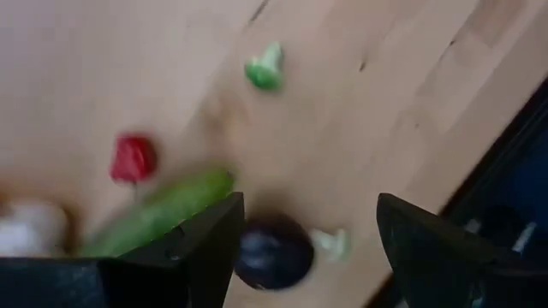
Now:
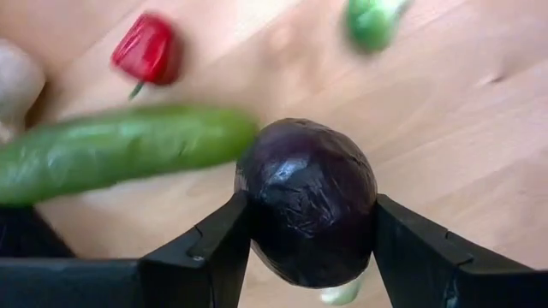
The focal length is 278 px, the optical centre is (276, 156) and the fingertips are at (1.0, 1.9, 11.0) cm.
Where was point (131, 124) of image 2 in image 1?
[147, 213]
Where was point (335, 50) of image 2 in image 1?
[252, 98]
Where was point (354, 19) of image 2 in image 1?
[254, 79]
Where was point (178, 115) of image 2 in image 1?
[174, 191]
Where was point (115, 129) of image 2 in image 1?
[138, 222]
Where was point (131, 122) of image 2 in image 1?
[146, 212]
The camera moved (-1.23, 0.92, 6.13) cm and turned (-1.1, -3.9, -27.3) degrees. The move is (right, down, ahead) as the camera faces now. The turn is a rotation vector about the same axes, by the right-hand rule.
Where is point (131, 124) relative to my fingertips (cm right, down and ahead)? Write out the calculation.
Match in image 1: (147, 213)
Lens distortion: small
Without the rotation = (147, 213) rotated by (1.1, 3.9, 27.3) degrees = (159, 147)
Parallax in x = 159 - 131 = 28 px
Pixels from centre = 159 - 276 = -117 px
Depth = (focal length · move right - pixels from centre · move ahead) / parallax = (278 · (-1.23) - (-117) · 6.13) / 28 = (-341.94 - (-717.21)) / 28 = 375.27 / 28 = 13.4 cm
Right of the camera = (x - centre x) · depth / focal length = (131 - 276) · 13.4 / 278 = -7.0 cm
Down from the camera = (y - centre y) · depth / focal length = (124 - 156) · 13.4 / 278 = -1.5 cm
Offset = (right, down, depth) - fingertips = (-7.0, -1.5, 13.4) - (1.0, 1.9, 11.0) = (-8.0, -3.4, 2.4) cm
Between the fingers? no
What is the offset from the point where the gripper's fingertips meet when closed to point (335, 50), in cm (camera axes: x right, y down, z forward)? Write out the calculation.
Match in image 1: (252, 98)
Lens distortion: small
Without the rotation = (252, 98) rotated by (1.1, 3.9, 27.3) degrees = (301, 92)
Parallax in y = 92 - 50 = 42 px
Pixels from centre = 92 - 156 = -64 px
Depth = (focal length · move down - pixels from centre · move ahead) / parallax = (278 · 0.92 - (-64) · 6.13) / 42 = (255.76 - (-392.32)) / 42 = 648.08 / 42 = 15.4 cm
Right of the camera = (x - centre x) · depth / focal length = (335 - 276) · 15.4 / 278 = 3.3 cm
Down from the camera = (y - centre y) · depth / focal length = (50 - 156) · 15.4 / 278 = -5.9 cm
Offset = (right, down, depth) - fingertips = (3.3, -5.9, 15.4) - (1.0, 1.9, 11.0) = (2.3, -7.8, 4.4) cm
Between the fingers? no
